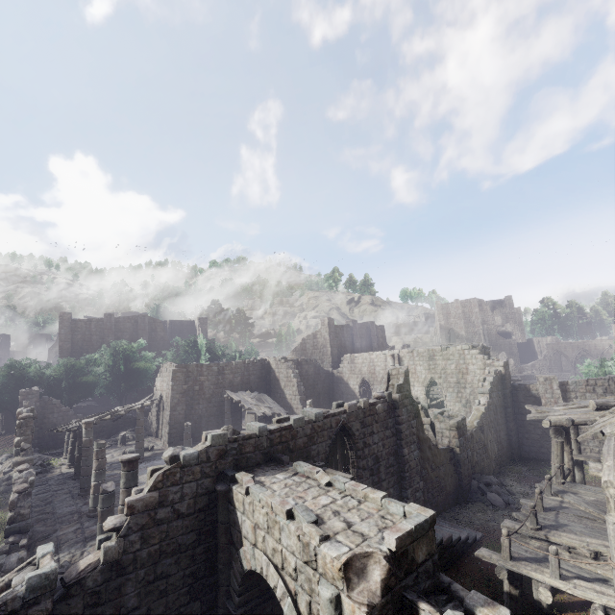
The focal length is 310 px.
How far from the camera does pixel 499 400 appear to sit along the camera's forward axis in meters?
24.1

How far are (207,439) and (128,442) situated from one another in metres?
25.1

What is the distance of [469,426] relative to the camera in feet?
68.7

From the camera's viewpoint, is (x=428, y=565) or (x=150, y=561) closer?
(x=428, y=565)

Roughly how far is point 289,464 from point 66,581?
18.6ft

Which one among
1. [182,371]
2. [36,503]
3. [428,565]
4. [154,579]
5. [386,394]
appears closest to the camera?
[428,565]

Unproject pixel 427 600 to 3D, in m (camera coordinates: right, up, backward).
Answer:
(2.02, -4.94, -5.19)

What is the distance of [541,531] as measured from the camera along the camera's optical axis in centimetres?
993

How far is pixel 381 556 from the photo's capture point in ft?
16.9

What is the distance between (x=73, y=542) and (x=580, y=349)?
3099 inches

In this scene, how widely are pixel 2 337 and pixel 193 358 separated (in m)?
64.8

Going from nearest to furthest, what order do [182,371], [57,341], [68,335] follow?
[182,371] < [68,335] < [57,341]

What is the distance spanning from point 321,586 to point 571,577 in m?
7.43

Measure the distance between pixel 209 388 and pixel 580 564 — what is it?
26.6m

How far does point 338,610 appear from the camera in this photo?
5023 mm

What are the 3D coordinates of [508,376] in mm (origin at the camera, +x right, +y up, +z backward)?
(16613, -5670, -25375)

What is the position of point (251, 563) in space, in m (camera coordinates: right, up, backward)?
(-1.32, -6.02, -7.23)

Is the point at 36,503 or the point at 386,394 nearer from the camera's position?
the point at 386,394

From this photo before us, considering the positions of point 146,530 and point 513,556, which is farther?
point 513,556

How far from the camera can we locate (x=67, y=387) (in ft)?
107

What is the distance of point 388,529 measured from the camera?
547 cm

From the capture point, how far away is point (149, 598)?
7434 mm

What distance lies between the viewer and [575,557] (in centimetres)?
888
